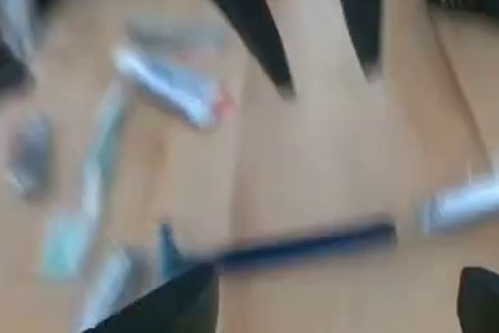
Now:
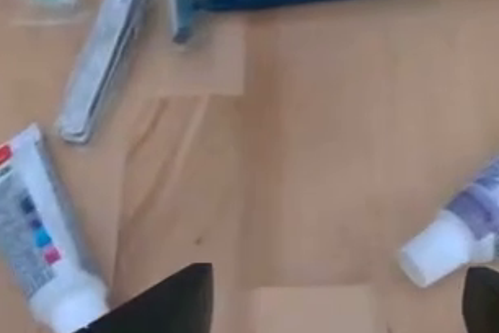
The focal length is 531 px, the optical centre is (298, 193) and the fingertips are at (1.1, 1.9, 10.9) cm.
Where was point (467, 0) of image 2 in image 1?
[425, 255]
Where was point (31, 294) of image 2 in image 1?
out of view
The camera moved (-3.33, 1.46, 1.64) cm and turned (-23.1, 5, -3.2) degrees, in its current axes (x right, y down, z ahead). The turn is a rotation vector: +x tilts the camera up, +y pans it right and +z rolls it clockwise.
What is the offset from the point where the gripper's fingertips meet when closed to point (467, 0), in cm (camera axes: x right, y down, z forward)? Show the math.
Match in image 1: (425, 255)
Lens distortion: small
With the camera's turn undone = (425, 255) rotated by (23.1, -5, 3.2) degrees = (382, 43)
Parallax in x = 382 - 467 = -85 px
Pixels from centre = 382 - 298 = 84 px
Depth = (focal length · move right - pixels from centre · move ahead) / parallax = (531 · (-3.33) - 84 · 1.64) / (-85) = (-1768.23 - 137.76) / (-85) = -1905.99 / (-85) = 22.4 cm
Right of the camera = (x - centre x) · depth / focal length = (467 - 298) · 22.4 / 531 = 7.1 cm
Down from the camera = (y - centre y) · depth / focal length = (0 - 193) · 22.4 / 531 = -8.1 cm
From the fingertips = (right, down, depth) - fingertips = (7.1, -8.1, 22.4) - (1.1, 1.9, 10.9) = (6.0, -10.0, 11.5) cm
Would closing now pinch that exact spot? no
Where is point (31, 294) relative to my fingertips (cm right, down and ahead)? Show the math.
Match in image 1: out of view, so can't triangulate
Depth by eye ≈ 16.8 cm
Right of the camera = (x - centre x) · depth / focal length = (31 - 298) · 16.8 / 531 = -8.4 cm
Down from the camera = (y - centre y) · depth / focal length = (294 - 193) · 16.8 / 531 = 3.2 cm
From the fingertips = (right, down, depth) - fingertips = (-8.4, 3.2, 16.8) - (1.1, 1.9, 10.9) = (-9.5, 1.3, 5.9) cm
Would closing now pinch that exact spot? no
